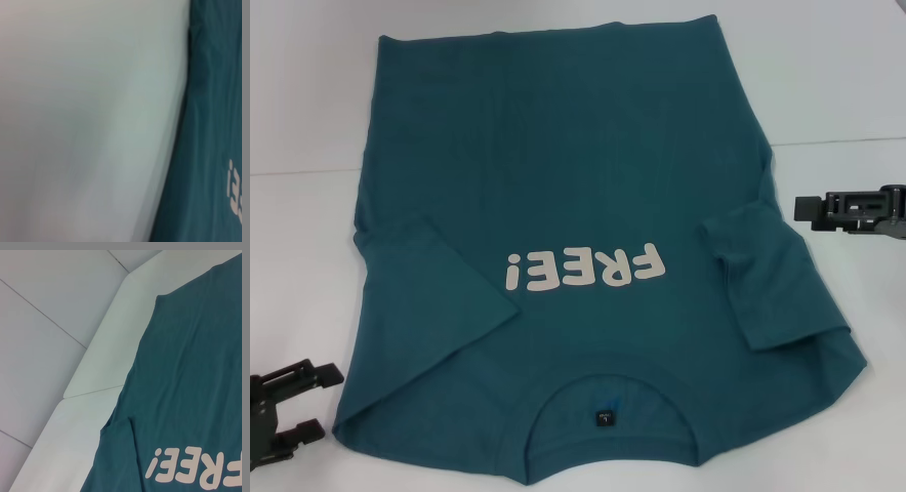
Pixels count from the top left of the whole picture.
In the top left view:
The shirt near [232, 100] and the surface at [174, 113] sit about 19.0 cm from each other.
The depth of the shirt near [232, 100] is 43.3 cm.
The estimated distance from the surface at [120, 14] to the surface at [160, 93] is 7.0 cm.
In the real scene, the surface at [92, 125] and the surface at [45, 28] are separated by 5.5 cm, point to point.
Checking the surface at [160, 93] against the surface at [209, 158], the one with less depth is the surface at [160, 93].
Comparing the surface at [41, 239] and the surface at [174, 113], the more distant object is the surface at [174, 113].
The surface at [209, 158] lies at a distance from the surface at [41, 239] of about 21.8 cm.
